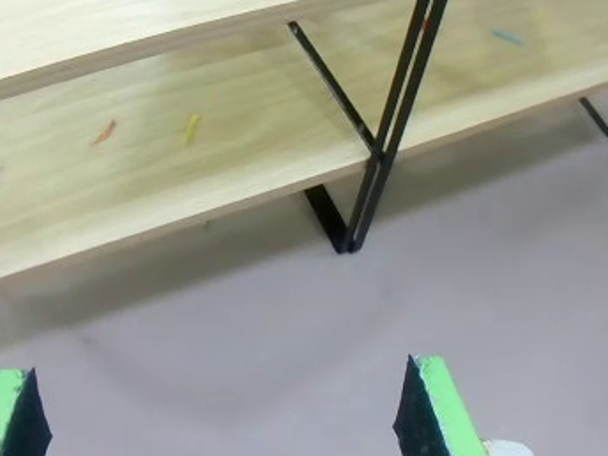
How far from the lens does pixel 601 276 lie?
0.665 m

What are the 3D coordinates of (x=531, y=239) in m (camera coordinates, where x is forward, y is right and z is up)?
(0.678, 0.250, -0.014)

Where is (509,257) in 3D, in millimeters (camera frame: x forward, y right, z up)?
(664, 221, -32)

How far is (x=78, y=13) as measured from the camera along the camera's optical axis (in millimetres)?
311

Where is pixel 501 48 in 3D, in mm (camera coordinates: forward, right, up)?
(588, 194, 170)

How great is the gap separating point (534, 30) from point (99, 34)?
0.468 m

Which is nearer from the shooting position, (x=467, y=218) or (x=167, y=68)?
(x=167, y=68)

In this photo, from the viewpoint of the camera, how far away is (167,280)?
607mm

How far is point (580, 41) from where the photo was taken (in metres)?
0.611

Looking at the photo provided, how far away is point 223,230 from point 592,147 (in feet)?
1.552

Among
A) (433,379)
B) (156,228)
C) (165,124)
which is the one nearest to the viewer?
(433,379)

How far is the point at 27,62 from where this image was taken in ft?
0.954

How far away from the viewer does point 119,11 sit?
313mm

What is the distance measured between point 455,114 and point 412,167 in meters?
0.169

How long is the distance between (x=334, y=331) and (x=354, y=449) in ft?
0.373

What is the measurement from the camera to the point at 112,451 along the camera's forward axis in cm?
52.1

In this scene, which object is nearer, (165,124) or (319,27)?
(165,124)

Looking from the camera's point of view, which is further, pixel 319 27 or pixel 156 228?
pixel 319 27

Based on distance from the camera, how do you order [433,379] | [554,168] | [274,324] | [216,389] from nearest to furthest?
[433,379] → [216,389] → [274,324] → [554,168]

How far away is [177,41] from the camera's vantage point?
0.316m

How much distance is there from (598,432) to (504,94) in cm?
34.1

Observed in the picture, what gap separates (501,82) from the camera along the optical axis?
565 mm

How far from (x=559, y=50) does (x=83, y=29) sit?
1.575ft
